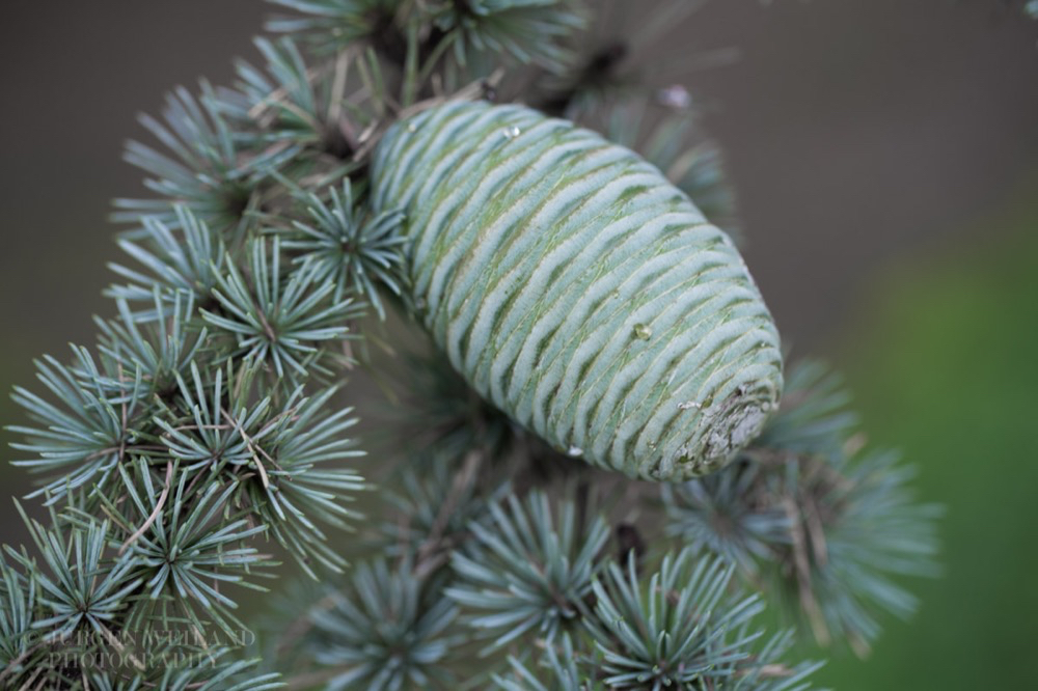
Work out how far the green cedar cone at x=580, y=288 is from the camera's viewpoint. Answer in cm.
20.8 centimetres.
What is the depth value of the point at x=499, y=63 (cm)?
26.5 centimetres.
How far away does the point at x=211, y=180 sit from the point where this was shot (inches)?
9.2 inches.
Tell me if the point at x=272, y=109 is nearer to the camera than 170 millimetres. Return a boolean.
False
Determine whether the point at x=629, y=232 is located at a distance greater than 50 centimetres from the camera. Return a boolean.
False
